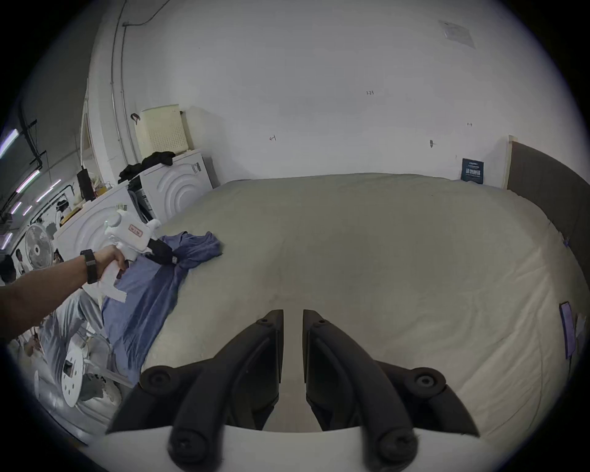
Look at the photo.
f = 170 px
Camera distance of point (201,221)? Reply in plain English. Along the camera's viewing axis, point (201,221) is 26.7 inches out.
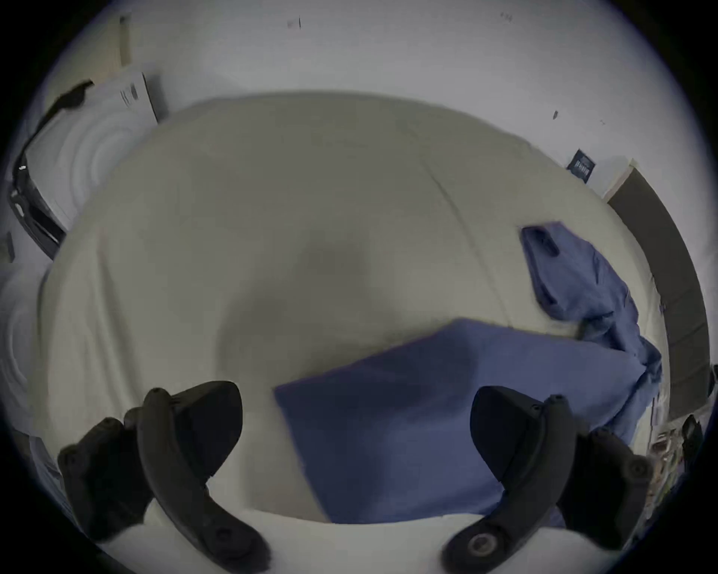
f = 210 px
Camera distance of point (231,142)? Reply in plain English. Along the camera's viewing axis, point (231,142) is 8.6 inches out.
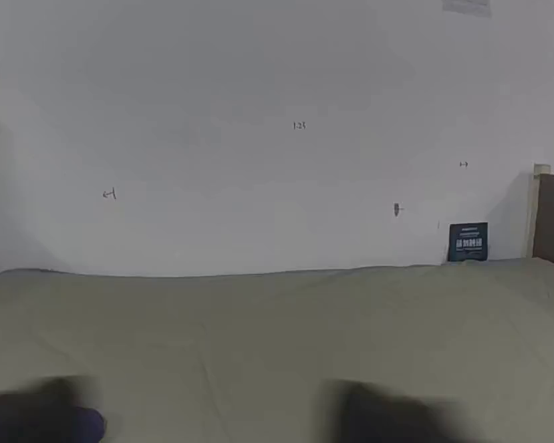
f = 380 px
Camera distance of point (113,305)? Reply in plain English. Along the camera's viewing axis, point (113,305) is 35.7 inches out.
